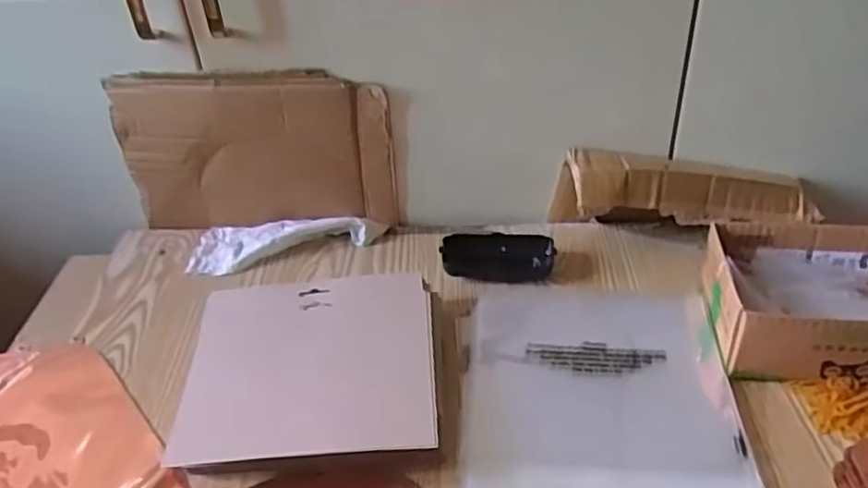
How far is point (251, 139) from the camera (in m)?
0.68
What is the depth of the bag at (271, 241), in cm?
73.2
